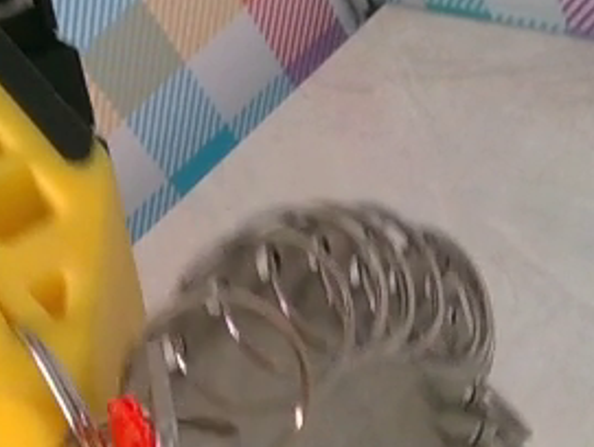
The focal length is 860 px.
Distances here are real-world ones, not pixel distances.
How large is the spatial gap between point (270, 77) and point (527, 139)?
0.339m

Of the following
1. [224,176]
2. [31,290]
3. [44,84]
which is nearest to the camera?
[31,290]

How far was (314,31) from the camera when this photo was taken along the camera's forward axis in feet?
3.171

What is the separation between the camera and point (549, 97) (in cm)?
72.0

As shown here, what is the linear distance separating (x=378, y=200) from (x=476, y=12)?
9.85 inches

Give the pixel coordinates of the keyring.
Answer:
(301, 369)

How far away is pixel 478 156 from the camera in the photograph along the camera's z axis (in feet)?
2.320

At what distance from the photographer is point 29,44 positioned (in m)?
0.170

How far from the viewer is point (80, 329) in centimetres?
9.7

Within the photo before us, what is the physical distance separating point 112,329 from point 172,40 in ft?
2.591

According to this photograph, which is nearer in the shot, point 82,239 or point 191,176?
point 82,239

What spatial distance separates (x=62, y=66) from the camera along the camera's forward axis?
171 millimetres

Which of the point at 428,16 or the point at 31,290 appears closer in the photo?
the point at 31,290

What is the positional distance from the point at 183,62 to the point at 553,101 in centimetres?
36.1

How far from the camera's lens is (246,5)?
902 mm

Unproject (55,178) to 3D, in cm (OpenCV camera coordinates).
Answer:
(-3.2, -0.6, 11.0)

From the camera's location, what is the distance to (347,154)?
30.78 inches

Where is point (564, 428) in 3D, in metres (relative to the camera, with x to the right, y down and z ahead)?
(0.151, 0.118, 0.522)
